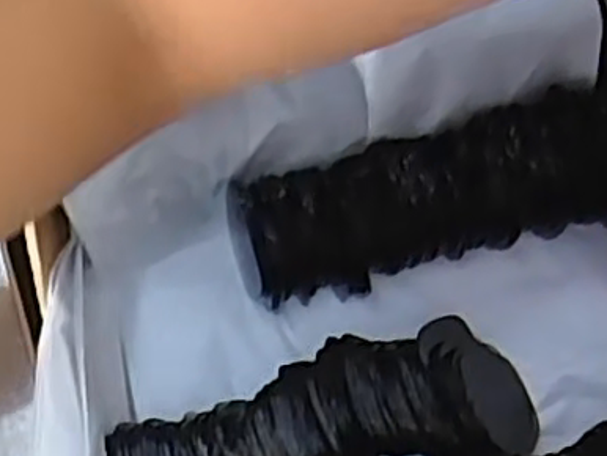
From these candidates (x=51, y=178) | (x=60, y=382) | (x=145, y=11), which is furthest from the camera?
(x=60, y=382)

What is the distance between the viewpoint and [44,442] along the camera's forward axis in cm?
39.9

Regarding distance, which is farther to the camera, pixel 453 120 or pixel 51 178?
pixel 453 120

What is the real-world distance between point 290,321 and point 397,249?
2.54 inches

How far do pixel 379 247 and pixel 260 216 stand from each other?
5.8cm

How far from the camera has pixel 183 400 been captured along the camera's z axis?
1.543 feet

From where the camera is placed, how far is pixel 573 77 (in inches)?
18.56

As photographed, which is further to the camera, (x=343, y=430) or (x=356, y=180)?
(x=356, y=180)

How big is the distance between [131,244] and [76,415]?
0.089m

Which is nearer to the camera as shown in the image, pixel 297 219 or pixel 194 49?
pixel 194 49

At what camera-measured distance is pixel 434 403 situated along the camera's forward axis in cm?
43.1

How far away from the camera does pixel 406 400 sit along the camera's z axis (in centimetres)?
43.5

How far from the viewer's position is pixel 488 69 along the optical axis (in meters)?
0.456

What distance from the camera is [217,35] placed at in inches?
13.21

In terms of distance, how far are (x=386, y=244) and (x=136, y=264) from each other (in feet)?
0.390

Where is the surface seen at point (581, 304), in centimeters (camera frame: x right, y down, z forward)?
(13.8, 3.8, 47.8)

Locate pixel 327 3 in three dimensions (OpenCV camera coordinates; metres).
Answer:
(0.008, -0.072, 0.322)

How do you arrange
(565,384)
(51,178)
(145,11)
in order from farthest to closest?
(565,384) > (51,178) > (145,11)

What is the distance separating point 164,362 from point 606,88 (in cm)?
25.0

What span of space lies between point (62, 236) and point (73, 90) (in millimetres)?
115

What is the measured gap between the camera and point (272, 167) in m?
0.472

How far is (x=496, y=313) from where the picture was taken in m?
0.481

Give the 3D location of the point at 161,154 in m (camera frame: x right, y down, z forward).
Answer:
(-0.063, -0.032, 0.445)
